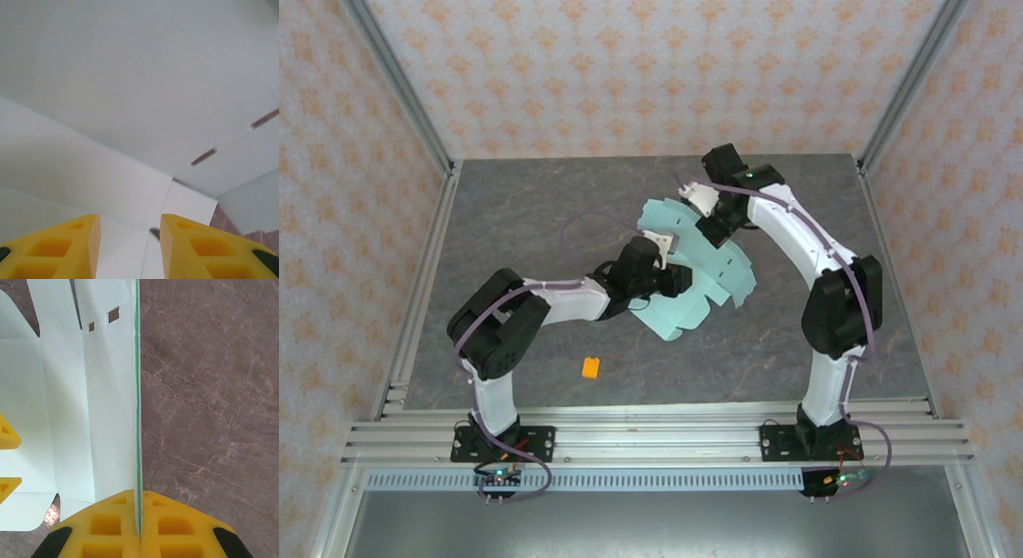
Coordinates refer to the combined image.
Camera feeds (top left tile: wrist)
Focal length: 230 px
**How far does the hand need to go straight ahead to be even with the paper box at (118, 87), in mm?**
51 mm

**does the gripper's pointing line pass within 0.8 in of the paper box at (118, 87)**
no

